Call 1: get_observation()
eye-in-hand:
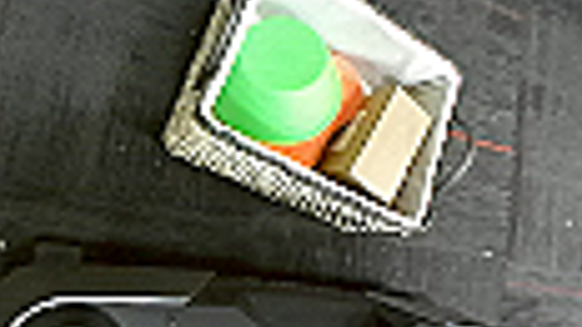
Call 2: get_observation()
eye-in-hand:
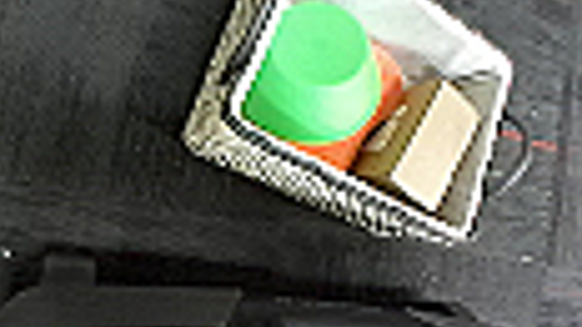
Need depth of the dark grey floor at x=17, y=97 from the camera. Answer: Around 53.2 centimetres.
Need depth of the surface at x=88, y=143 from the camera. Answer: 56.5 centimetres or so.
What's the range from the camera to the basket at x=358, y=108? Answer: 60.1 centimetres, roughly.
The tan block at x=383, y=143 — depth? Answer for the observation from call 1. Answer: About 69.5 centimetres from the camera.
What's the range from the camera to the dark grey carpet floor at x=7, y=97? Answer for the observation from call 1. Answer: The depth is 59.1 centimetres.
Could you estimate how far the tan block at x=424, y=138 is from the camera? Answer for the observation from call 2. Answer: I'd estimate 62.2 centimetres.
